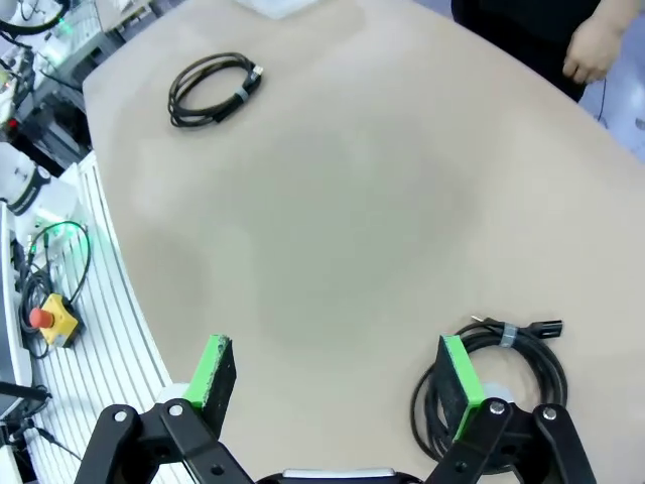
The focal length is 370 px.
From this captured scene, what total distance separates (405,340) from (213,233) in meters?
0.250

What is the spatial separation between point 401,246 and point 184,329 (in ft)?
0.823

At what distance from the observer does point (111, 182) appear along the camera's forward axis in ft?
1.665

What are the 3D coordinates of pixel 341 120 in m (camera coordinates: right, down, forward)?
(0.021, -0.162, 0.434)

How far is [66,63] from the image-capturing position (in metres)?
1.220

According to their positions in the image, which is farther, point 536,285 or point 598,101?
point 598,101

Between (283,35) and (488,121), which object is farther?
(283,35)

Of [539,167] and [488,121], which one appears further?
[488,121]

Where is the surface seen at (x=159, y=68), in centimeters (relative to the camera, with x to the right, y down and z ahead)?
(-32.2, -35.7, 60.0)

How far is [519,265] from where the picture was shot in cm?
32.0

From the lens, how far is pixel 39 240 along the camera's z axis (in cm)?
65.6

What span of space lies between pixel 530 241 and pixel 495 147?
4.63 inches

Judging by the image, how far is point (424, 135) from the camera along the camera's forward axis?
1.307 feet

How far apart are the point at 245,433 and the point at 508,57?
568 mm

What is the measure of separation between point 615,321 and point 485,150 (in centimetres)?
23.3

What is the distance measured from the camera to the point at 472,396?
0.097 meters

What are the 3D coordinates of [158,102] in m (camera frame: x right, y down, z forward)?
(-0.288, -0.258, 0.553)

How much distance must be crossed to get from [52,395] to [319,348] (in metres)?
0.638

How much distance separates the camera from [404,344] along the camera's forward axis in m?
0.322

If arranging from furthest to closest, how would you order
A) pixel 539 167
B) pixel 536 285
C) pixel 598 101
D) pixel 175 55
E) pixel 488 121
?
1. pixel 598 101
2. pixel 175 55
3. pixel 488 121
4. pixel 539 167
5. pixel 536 285

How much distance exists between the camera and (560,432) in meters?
0.076

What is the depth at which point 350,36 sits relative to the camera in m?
0.496

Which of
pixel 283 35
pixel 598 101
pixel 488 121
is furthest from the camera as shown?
pixel 598 101
